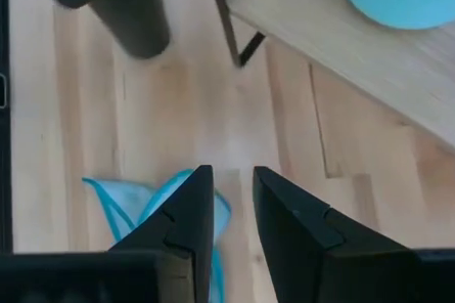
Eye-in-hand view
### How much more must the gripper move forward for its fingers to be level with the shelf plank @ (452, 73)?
Around 100 millimeters.

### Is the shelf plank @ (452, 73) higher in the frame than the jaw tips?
Yes.

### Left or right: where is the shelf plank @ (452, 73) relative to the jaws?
Right.

